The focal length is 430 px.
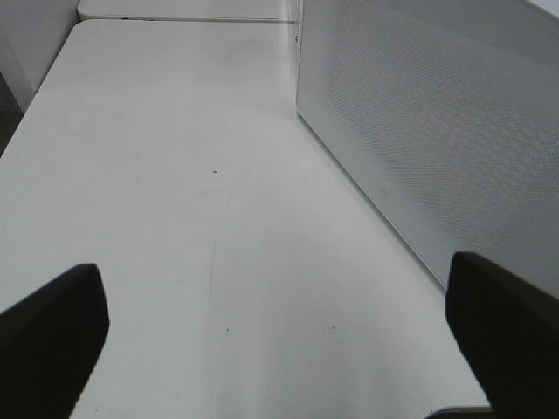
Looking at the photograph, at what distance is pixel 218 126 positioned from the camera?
552mm

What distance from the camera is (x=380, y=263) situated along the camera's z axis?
0.419 meters

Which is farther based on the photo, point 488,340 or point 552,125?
point 552,125

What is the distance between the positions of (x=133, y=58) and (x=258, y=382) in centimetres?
51.2

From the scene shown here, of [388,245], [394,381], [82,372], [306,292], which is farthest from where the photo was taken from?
[388,245]

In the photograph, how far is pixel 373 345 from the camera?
364 mm

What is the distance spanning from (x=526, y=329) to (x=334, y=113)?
15.96 inches

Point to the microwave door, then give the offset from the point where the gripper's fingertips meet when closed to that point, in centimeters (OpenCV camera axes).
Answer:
(438, 131), offset (12.6, -7.8, 22.0)

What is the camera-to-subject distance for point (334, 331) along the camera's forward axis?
14.63 inches

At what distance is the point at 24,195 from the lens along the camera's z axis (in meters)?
0.468

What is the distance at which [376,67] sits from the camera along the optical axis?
15.07 inches

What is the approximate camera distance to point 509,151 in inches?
11.28

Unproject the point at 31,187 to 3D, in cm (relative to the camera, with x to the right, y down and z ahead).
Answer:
(-27.0, -0.3, 47.7)

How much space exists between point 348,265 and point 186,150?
24.0 centimetres

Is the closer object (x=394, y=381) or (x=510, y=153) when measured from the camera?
(x=510, y=153)

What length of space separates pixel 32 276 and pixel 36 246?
0.034 metres

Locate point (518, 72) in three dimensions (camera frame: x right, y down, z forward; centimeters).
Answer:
(14.5, -7.1, 26.3)

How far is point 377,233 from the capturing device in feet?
1.452
